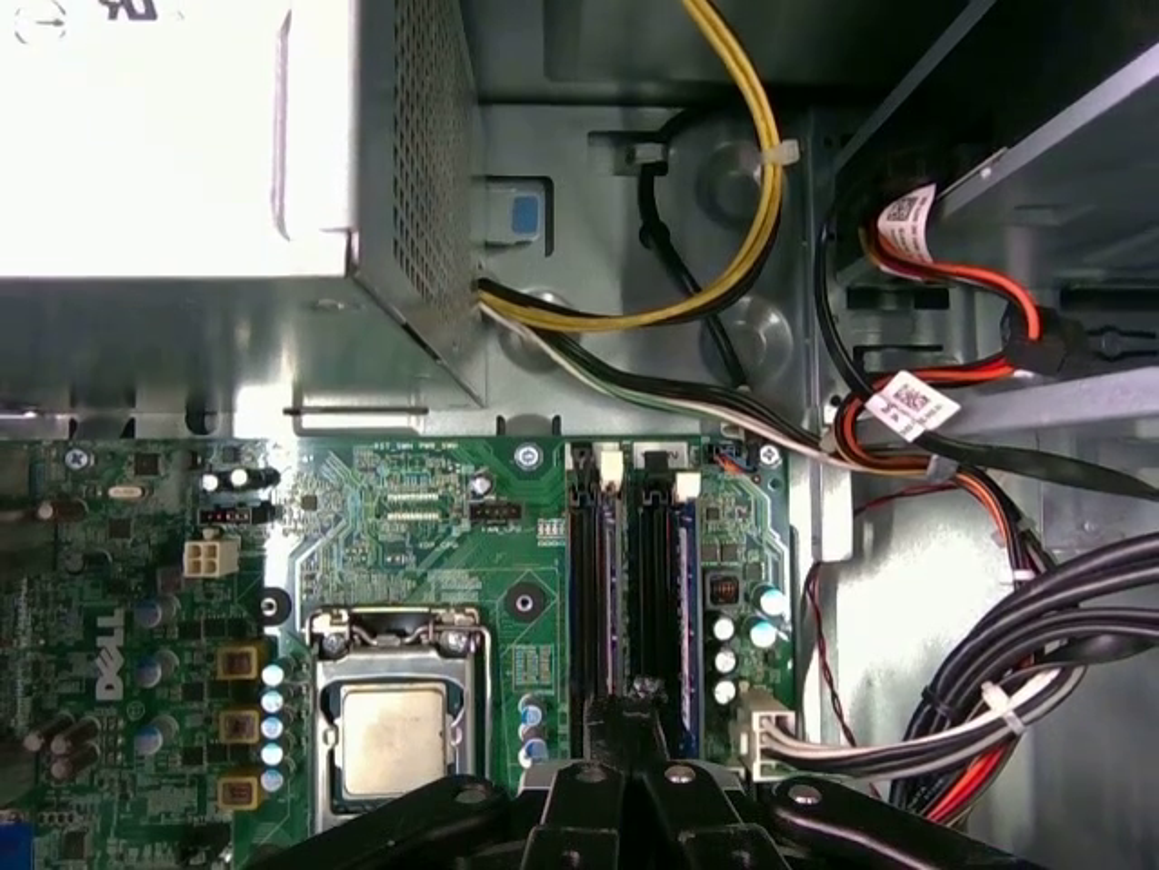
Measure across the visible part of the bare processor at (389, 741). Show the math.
Real size ~ 3.1 cm
Edges: (336, 744), (445, 738)
Size in pixels = sqrt((445 - 336)**2 + (744 - 738)**2) = 109 px
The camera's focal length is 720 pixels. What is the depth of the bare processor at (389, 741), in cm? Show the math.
Distance from the camera = focal length * real size / size in pixels = 720 * 3.1 / 109 = 20.5 cm
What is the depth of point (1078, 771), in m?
0.239
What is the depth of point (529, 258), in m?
0.230
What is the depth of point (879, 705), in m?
0.233
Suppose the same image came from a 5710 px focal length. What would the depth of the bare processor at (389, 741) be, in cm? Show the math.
Distance from the camera = focal length * real size / size in pixels = 5710 * 3.1 / 109 = 162.4 cm
